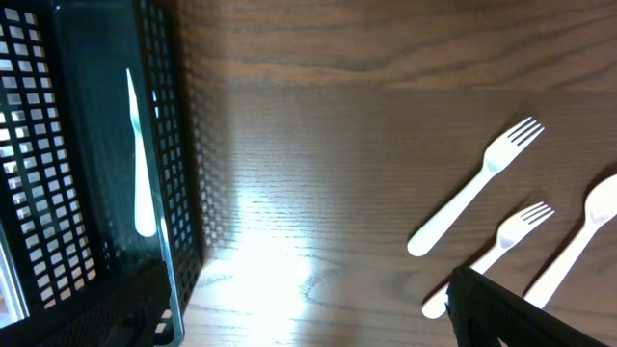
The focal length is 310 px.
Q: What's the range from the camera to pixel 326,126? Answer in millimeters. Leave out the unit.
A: 285
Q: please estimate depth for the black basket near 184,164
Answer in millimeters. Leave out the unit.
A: 284
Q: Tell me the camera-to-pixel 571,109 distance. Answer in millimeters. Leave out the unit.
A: 272
